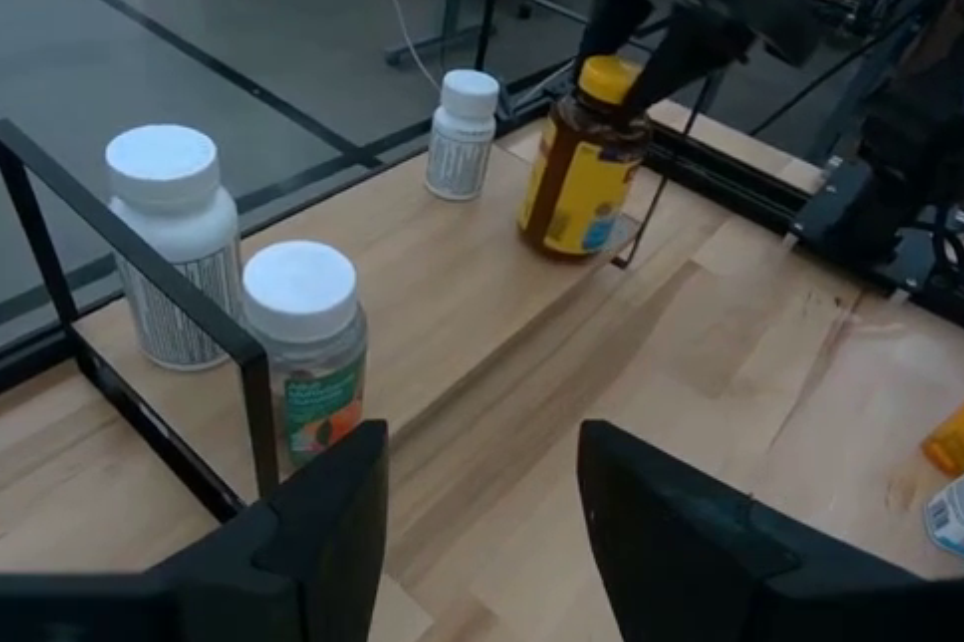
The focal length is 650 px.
Input: Which one's nearer, the yellow cap at 608,76 or the small white bottle at 461,138?
Output: the yellow cap
Input: What does the small white bottle at 461,138 measure lengthwise? A rough figure will do.
Output: around 10 cm
Input: Does the small white bottle at 461,138 surpass 6.6 cm in width?
Output: nope
